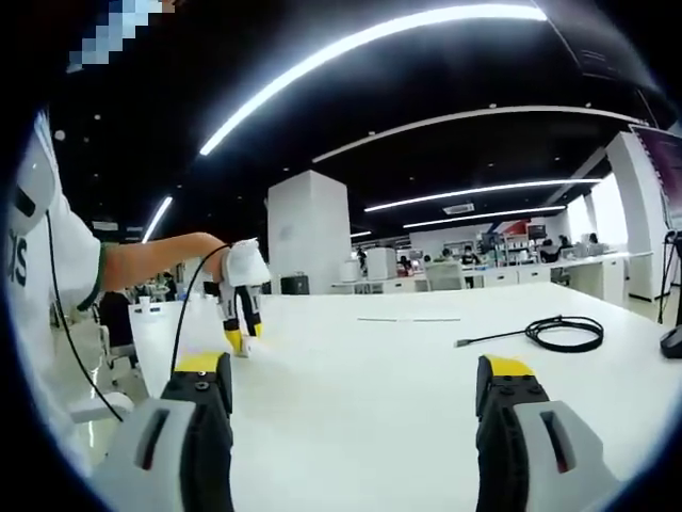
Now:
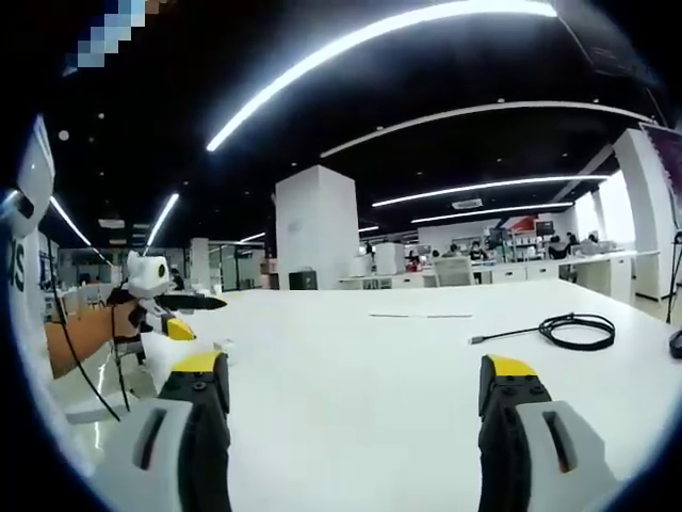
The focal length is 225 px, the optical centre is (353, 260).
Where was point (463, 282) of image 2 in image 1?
[454, 286]
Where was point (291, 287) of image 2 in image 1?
[283, 292]
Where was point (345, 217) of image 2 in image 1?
[337, 222]
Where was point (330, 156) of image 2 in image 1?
[322, 161]
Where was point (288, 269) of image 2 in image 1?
[280, 274]
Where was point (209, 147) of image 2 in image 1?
[203, 150]
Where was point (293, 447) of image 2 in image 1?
[275, 444]
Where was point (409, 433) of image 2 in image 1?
[388, 433]
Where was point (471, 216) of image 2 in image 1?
[463, 220]
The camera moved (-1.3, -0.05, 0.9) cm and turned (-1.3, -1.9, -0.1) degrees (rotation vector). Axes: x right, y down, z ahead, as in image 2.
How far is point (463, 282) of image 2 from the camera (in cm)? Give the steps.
Same point in image 1: (454, 286)
Lens distortion: too large to triangulate
Depth ≈ 204.2 cm
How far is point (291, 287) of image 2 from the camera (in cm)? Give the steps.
Same point in image 1: (283, 292)
Lens distortion: small
Corrected for the turn = (283, 292) rotated by (1.3, 1.9, 0.1) degrees = (291, 286)
Shift in y = 286 − 287 = -1 px, too small to triangulate
Depth ≈ 331.2 cm
